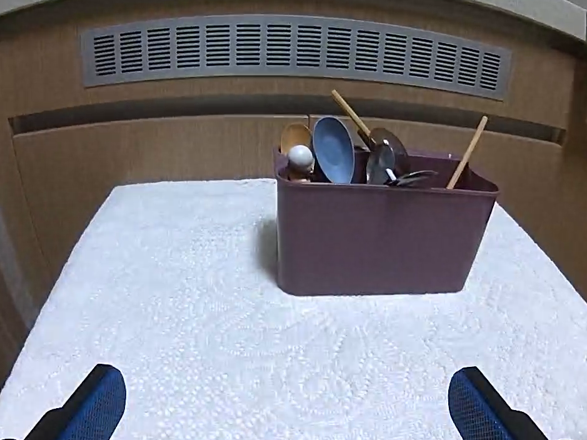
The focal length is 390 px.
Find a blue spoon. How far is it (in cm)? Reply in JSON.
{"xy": [332, 147], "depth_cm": 32.3}
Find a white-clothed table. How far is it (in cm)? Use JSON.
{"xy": [220, 362], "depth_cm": 26.5}
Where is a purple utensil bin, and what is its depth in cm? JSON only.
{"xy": [380, 237], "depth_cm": 29.9}
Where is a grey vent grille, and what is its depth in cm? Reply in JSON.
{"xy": [297, 53], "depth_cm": 43.6}
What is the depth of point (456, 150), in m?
0.518
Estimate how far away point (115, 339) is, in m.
0.275
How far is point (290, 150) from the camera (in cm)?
31.2
